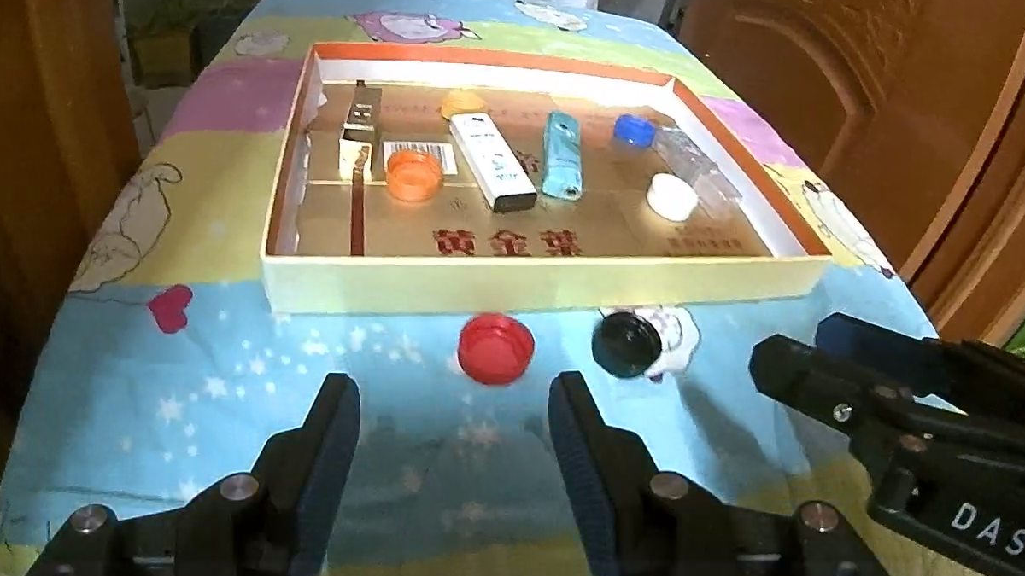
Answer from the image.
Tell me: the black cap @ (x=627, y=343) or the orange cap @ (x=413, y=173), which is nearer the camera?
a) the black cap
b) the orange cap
a)
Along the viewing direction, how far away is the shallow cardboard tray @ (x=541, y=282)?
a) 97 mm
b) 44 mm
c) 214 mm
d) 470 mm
c)
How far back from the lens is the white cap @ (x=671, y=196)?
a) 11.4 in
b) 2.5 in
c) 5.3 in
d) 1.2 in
a)
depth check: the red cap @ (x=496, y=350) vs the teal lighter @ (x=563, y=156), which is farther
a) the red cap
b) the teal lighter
b)
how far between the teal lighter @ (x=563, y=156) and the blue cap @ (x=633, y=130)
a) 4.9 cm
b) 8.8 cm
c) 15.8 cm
b)
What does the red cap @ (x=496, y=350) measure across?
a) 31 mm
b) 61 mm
a)
